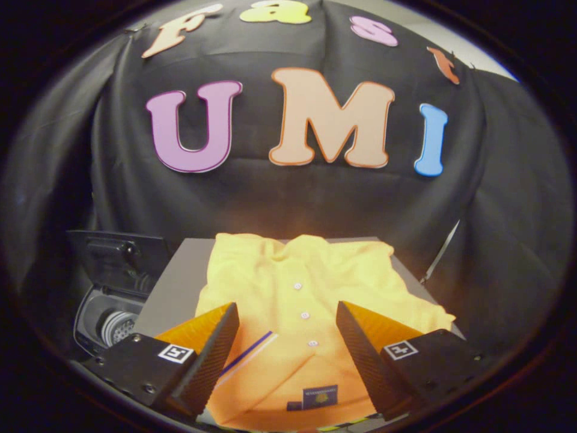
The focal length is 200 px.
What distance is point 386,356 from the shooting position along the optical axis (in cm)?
5.8

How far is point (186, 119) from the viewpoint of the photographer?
41.9cm

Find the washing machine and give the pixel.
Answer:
(109, 322)

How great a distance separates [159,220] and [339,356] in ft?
2.148

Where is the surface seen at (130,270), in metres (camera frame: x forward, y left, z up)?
(0.327, 0.366, -0.136)

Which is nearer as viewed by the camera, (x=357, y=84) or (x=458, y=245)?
(x=357, y=84)

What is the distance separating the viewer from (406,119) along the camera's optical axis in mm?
446

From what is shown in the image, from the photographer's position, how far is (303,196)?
1.796 feet

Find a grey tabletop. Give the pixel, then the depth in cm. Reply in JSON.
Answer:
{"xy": [175, 276], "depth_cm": 22.4}

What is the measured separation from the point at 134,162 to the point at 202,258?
0.478 metres

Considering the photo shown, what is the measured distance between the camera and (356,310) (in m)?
0.123

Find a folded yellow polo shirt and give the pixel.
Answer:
[299,282]

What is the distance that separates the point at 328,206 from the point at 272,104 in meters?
0.359

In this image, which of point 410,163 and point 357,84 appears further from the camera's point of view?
point 410,163

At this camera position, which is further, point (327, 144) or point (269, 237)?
point (269, 237)

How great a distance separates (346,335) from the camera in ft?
0.363

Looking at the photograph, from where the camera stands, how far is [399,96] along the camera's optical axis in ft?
1.342

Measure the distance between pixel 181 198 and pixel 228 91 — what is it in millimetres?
372

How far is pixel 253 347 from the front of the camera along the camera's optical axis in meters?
0.119

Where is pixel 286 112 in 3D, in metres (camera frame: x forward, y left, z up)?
(0.423, 0.005, 0.293)
